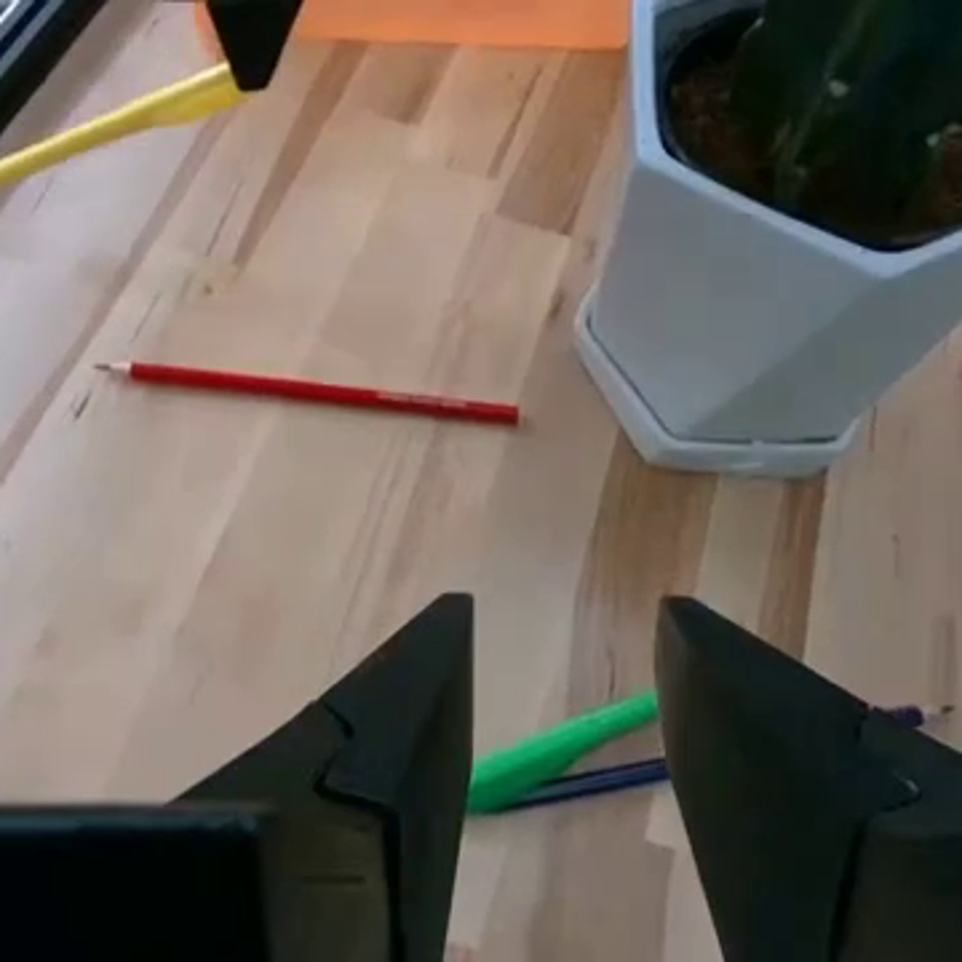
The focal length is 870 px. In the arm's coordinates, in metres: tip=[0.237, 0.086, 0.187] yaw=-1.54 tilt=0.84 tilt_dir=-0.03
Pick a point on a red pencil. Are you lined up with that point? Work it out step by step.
Red pencil: pixel (319, 391)
Spot straight below the gripper: (498, 831)
Gap right in the image ≈ -0.073 m
Gap up in the image ≈ 0.167 m
Image right, in the arm's axes = (cos(yaw), sin(yaw)) = (cos(-1.54), sin(-1.54)) = (0.031, -1.000)
Image up, in the arm's axes = (-sin(yaw), cos(yaw)) = (1.000, 0.031)
Move = gap right · image right + gap up · image up = -0.073 · (0.031, -1.000) + 0.167 · (1.000, 0.031) = (0.165, 0.078) m
Goal = tip + move = (0.237, 0.086) + (0.165, 0.078) = (0.402, 0.164) m
Distance to move = √(0.165² + 0.078²) = 0.183 m
Lined up (within 0.02 m)? 0.183 ≥ 0.02, so no
